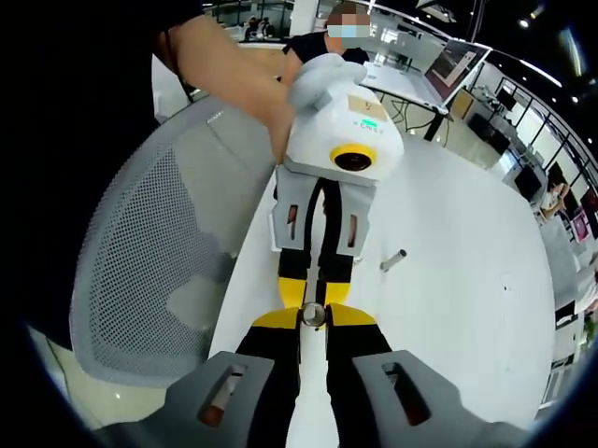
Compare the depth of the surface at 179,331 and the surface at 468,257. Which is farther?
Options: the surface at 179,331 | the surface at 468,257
the surface at 468,257
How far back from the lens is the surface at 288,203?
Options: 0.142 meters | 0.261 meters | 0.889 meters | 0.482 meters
0.142 meters
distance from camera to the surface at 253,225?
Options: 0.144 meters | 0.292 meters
0.292 meters
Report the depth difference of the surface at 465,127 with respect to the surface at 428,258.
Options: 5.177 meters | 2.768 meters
2.768 meters
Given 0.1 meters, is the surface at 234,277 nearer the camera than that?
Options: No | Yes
No
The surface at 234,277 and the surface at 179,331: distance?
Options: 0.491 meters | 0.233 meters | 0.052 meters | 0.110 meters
0.110 meters
